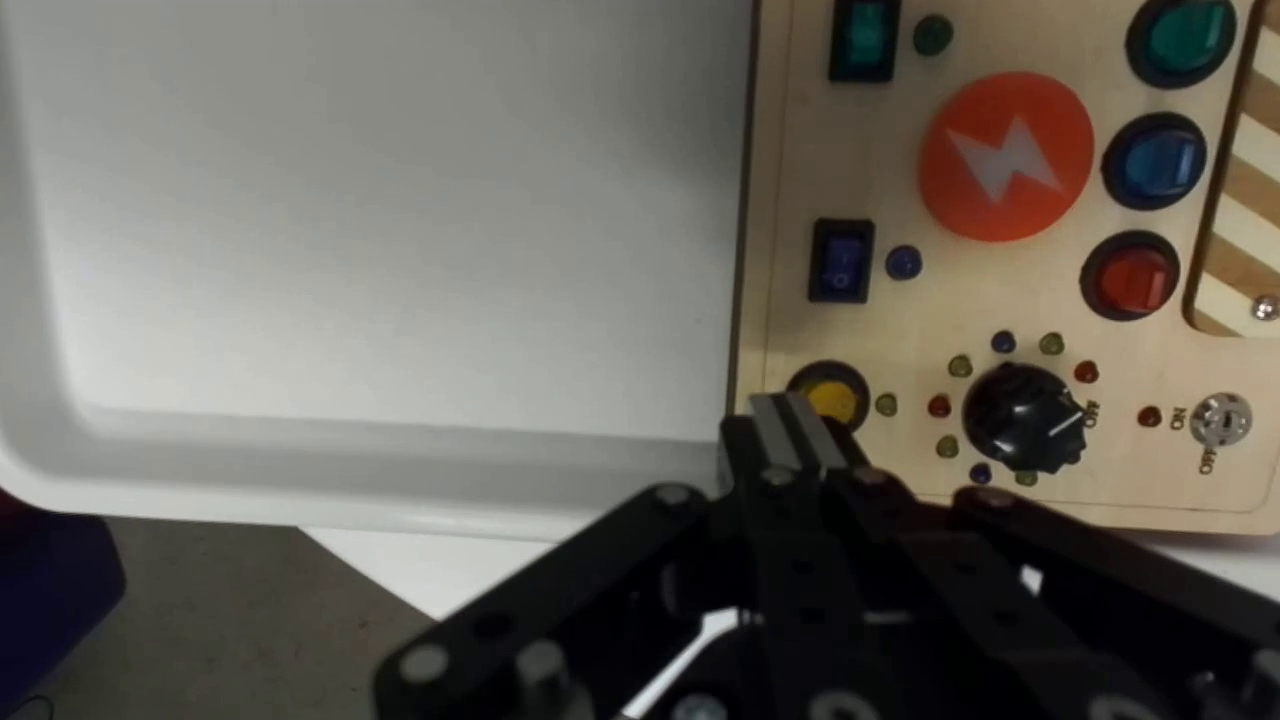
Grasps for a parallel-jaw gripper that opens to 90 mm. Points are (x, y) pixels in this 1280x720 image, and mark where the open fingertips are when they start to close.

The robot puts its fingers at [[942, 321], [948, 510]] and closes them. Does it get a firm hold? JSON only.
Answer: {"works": false, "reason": "slips"}

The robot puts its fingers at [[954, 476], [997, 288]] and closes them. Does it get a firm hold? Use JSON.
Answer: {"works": false, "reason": "slips"}

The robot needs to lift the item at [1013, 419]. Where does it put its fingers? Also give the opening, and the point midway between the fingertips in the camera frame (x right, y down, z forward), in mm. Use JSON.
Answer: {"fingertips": [[997, 534], [1058, 285]], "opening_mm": 71, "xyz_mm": [103, 15, 196]}

